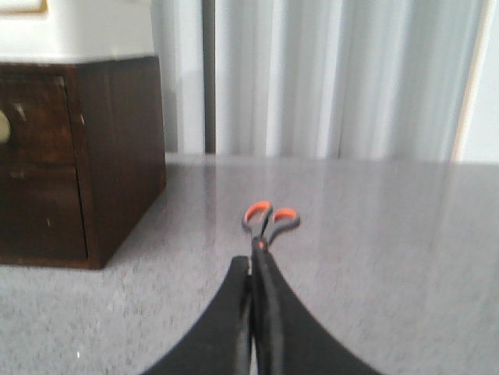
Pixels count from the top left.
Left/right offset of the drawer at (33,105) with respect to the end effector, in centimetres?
20.0 to the left
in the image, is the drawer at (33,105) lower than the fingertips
no
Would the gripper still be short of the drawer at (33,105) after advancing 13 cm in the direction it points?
yes
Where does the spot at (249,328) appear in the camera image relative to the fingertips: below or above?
below
